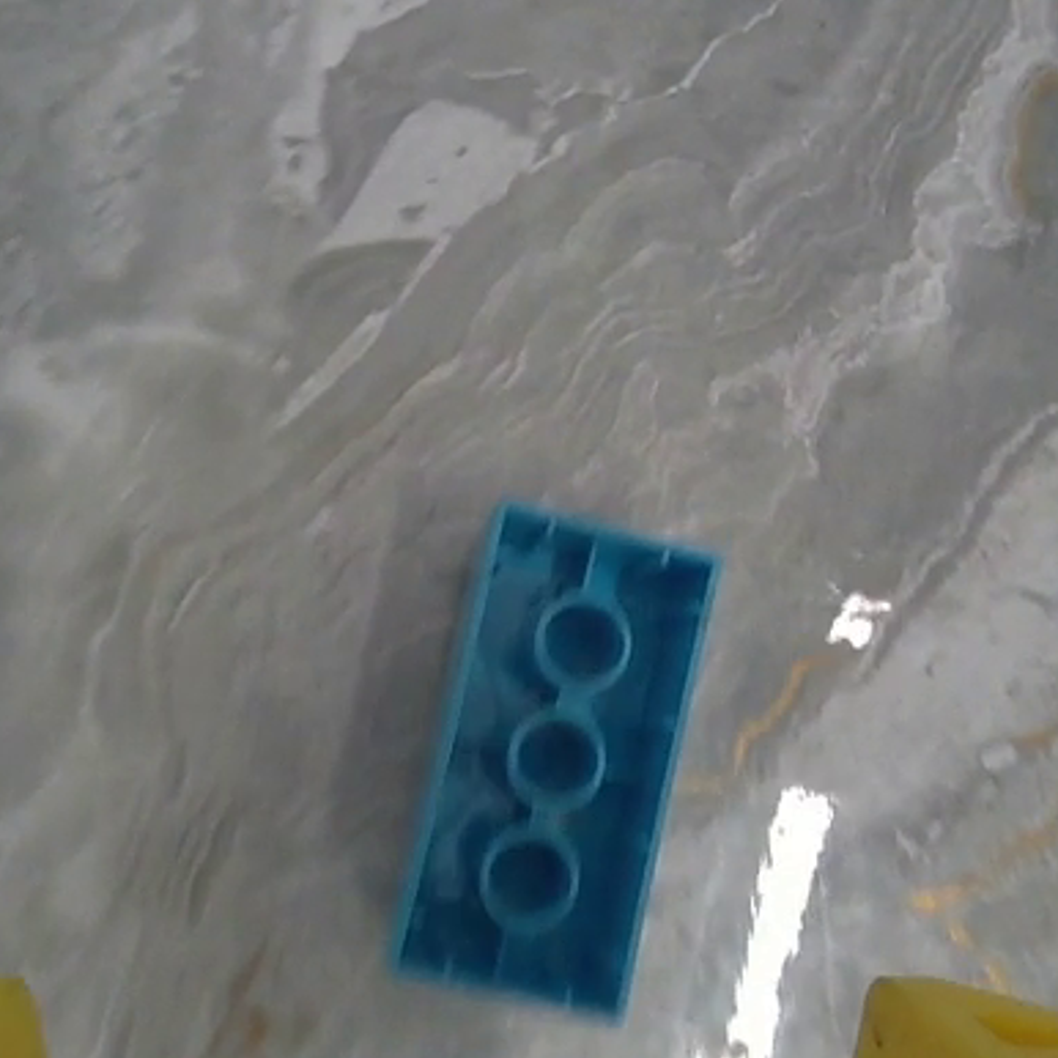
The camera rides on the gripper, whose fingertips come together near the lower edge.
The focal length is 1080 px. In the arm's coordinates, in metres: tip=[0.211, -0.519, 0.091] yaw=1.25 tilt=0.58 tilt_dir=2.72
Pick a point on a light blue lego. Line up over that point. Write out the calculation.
Light blue lego: pixel (557, 798)
Where the gripper would land: (423, 955)
Error right in the image ≈ 0.017 m
Error up in the image ≈ 0.021 m
Image right, in the arm's axes = (cos(yaw), sin(yaw)) = (cos(1.25), sin(1.25)) = (0.315, 0.949)
Image up, in the arm's axes = (-sin(yaw), cos(yaw)) = (-0.949, 0.315)
Move = error right * image right + error up * image up = 0.017 * (0.315, 0.949) + 0.021 * (-0.949, 0.315) = (-0.015, 0.023) m
Target = tip + move = (0.211, -0.519) + (-0.015, 0.023) = (0.196, -0.496) m
Length of the move = sqrt((-0.015)^2 + 0.023^2) = 0.027 m
Lined up before the move (within 0.02 m)? 0.027 >= 0.02, so no
